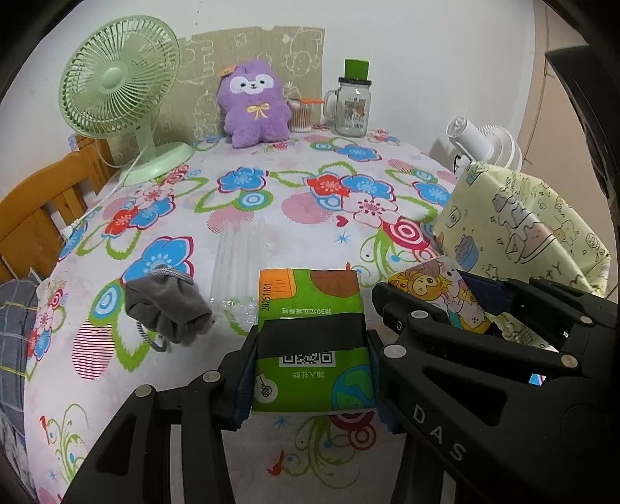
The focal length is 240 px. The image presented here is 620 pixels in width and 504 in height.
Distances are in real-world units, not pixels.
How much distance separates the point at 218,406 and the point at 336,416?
87 mm

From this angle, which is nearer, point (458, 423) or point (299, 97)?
point (458, 423)

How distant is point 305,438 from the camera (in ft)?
0.376

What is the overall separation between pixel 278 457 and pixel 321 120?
63.6 cm

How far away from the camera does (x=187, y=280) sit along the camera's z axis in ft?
0.512

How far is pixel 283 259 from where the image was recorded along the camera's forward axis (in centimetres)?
20.9

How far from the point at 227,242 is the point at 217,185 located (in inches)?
5.20

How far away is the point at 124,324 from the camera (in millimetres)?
153

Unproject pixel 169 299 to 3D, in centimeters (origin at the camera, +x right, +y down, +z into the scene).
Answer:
(-8.9, 1.7, 12.9)

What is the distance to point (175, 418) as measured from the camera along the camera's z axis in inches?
2.42

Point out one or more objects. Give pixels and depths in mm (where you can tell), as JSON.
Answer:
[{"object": "green tissue pack", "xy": [312, 341], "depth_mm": 99}, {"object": "glass mug jar", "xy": [350, 106]}, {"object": "purple plush toy", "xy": [252, 104], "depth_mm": 364}, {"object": "grey rolled sock", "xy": [165, 306], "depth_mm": 125}, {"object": "green desk fan", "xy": [116, 89]}, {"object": "cotton swab tub", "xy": [300, 116], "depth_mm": 450}]

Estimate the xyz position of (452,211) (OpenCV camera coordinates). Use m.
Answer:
(0.129, -0.054, 0.188)

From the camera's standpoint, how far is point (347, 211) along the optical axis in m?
0.262

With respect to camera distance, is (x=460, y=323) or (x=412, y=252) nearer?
(x=460, y=323)

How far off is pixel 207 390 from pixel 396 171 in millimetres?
388

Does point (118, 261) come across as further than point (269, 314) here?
Yes

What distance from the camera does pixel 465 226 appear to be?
0.176 m

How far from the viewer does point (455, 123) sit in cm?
54.2
